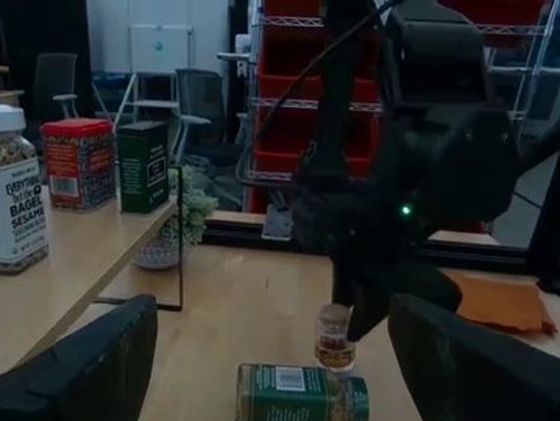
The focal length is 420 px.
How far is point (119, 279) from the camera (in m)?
0.592
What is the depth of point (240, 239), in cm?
72.0
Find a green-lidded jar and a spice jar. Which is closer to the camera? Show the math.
Green-lidded jar: at (295, 400), depth ≈ 33.3 cm
Spice jar: at (333, 347), depth ≈ 38.5 cm
Depths: 33.3 < 38.5
Answer: green-lidded jar
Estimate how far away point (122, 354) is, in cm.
8.1
